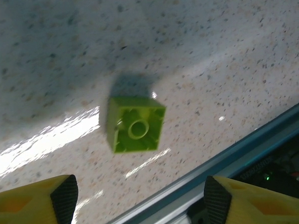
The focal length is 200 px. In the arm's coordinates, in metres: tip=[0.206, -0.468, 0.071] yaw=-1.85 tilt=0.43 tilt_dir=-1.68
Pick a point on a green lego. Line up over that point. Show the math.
Green lego: at (136, 124)
Spot straight below the gripper: (118, 149)
Gap right in the picture ≈ 0.014 m
Gap up in the picture ≈ 0.013 m
Picture right, in the arm's axes = (cos(yaw), sin(yaw)) = (cos(-1.85), sin(-1.85)) = (-0.276, -0.961)
Picture up, in the arm's axes = (-sin(yaw), cos(yaw)) = (0.961, -0.276)
Move = gap right * picture right + gap up * picture up = 0.014 * (-0.276, -0.961) + 0.013 * (0.961, -0.276) = (0.009, -0.017) m
New position = tip + move = (0.206, -0.468) + (0.009, -0.017) = (0.215, -0.485) m
Distance to move = sqrt(0.009^2 + (-0.017)^2) = 0.019 m
Lined up before moving (within 0.02 m)? 0.019 < 0.02, so yes
